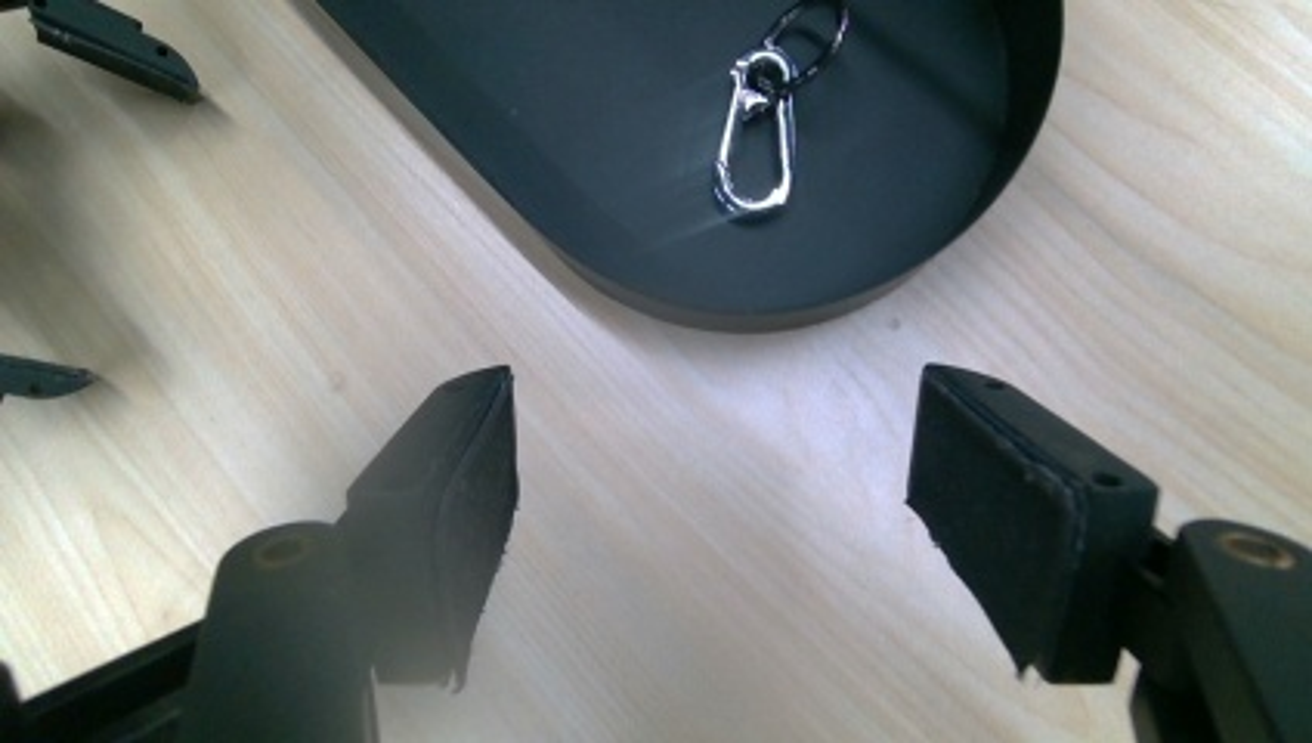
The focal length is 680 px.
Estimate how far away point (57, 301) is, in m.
0.213
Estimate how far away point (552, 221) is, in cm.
20.0
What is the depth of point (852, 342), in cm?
18.9
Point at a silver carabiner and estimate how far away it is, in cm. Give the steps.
Position in the image: (750, 103)
Endpoints: (726, 132), (794, 134)
Size in the image = √((794 − 726)² + (134 − 132)²) = 68 px
Physical size ≈ 2.0 cm
Distance = focal length × physical size ÷ size in the image = 680 × 2.0 ÷ 68 = 20.0 cm
